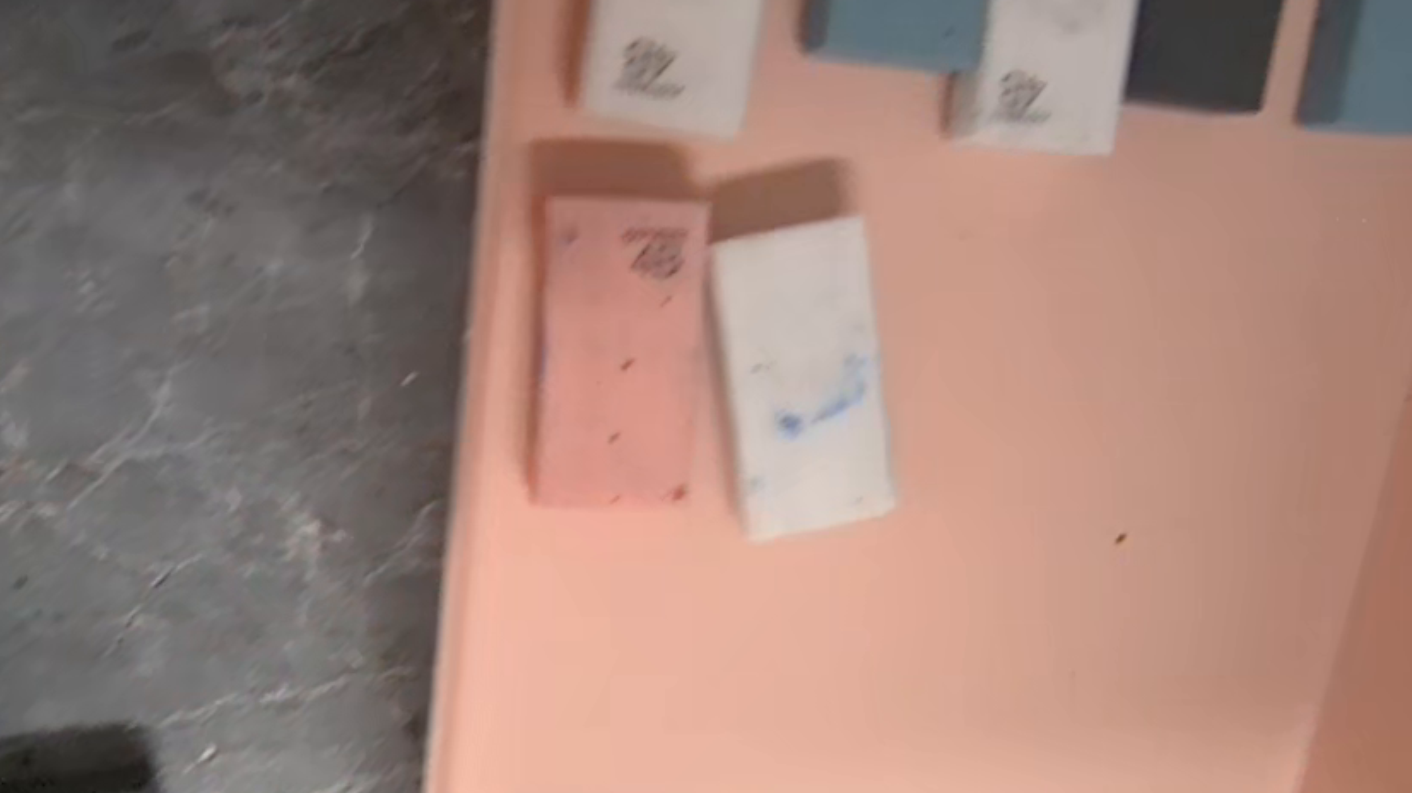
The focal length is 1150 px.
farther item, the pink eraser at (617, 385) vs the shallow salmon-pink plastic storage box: The shallow salmon-pink plastic storage box.
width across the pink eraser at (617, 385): 1 inch.
